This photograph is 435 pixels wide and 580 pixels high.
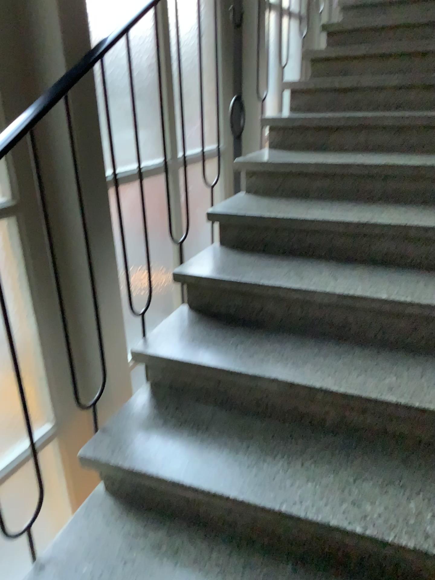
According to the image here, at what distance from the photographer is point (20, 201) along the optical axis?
5.13 feet

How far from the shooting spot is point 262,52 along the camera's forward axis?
2760mm

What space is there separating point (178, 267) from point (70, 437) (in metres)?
0.87

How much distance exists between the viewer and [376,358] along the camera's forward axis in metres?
1.49

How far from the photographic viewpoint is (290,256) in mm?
1887

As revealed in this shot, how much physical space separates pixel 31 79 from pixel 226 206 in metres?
0.94

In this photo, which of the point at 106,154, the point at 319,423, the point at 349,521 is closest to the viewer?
the point at 349,521

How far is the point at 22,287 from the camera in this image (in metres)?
1.70

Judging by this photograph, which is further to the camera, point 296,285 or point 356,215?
point 356,215

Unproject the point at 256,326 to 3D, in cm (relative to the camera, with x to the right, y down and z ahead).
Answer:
(14, 15, 171)

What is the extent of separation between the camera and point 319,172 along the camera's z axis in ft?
6.86

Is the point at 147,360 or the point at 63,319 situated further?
the point at 63,319

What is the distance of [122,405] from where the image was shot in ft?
6.31

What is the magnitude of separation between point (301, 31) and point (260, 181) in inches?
51.8

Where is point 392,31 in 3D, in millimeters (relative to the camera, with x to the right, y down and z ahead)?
(995, -1429, 2727)

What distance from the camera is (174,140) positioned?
2.45m

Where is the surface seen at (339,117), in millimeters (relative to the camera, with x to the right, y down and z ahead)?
(612, -824, 2387)

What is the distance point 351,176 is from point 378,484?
1268mm

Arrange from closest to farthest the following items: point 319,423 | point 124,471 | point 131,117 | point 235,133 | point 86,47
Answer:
point 124,471 < point 319,423 < point 86,47 < point 131,117 < point 235,133

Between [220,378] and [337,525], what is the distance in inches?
20.9

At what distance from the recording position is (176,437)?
1416 millimetres

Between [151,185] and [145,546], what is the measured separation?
166 cm

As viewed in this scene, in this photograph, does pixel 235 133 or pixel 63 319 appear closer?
pixel 63 319
